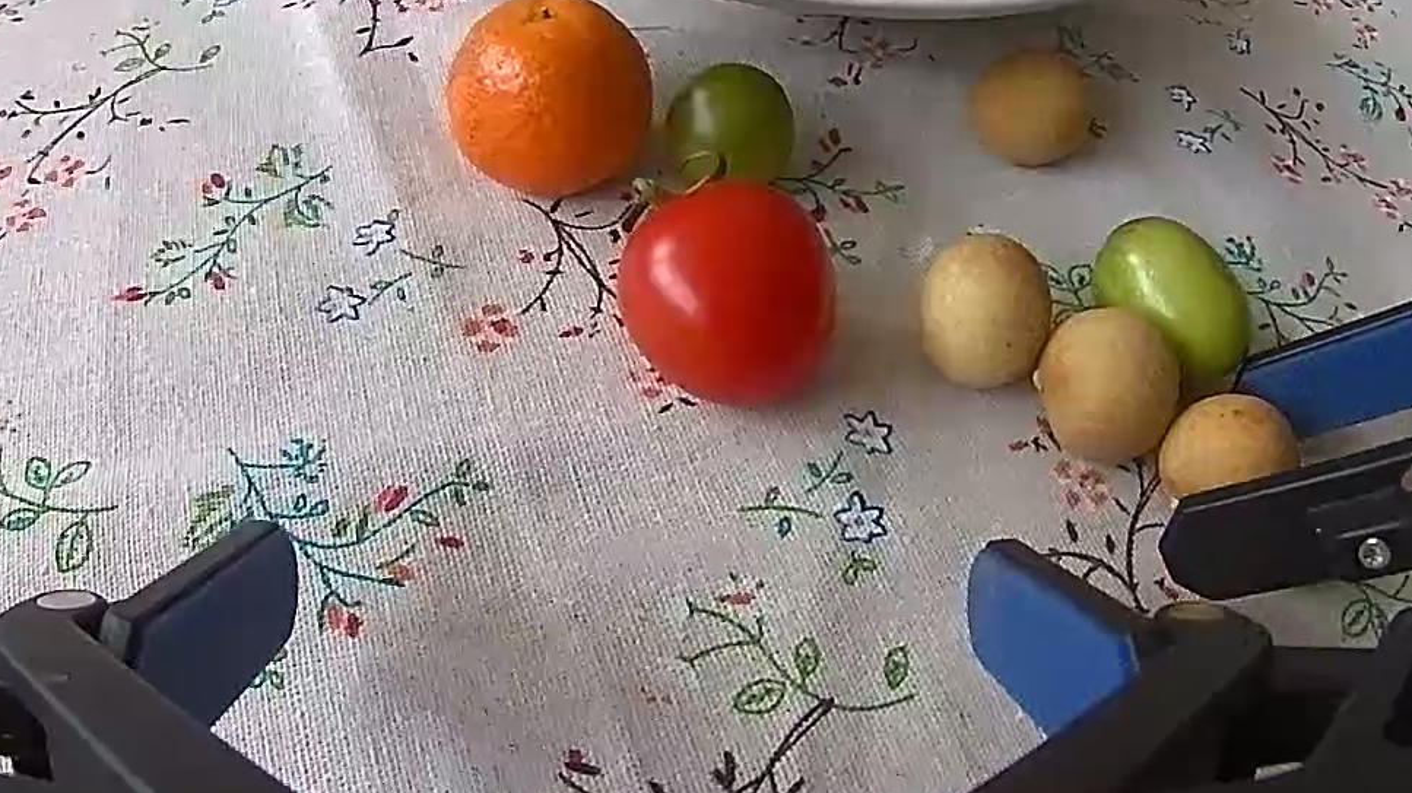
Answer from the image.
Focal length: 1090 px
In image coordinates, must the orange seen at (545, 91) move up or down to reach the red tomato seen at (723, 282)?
down
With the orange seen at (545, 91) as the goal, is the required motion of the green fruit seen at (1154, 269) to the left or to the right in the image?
left
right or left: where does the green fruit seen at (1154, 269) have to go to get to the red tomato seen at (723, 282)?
left
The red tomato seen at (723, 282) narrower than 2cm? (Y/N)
N
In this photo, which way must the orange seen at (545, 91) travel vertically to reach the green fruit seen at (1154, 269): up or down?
down
